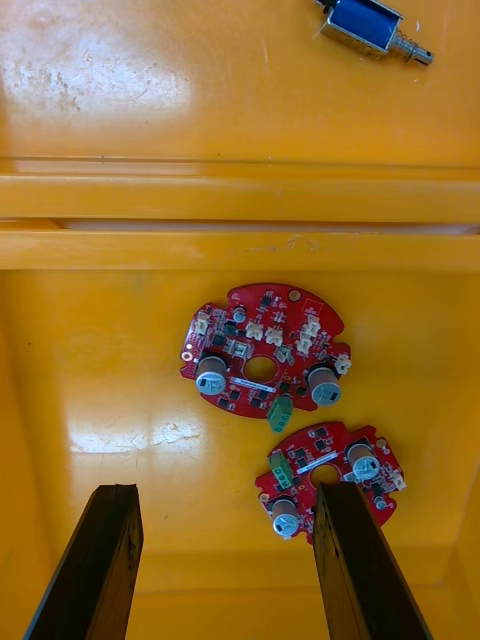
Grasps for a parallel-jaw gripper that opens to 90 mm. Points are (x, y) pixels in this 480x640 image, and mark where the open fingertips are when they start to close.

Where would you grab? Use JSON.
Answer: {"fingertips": [[220, 279], [358, 350]]}

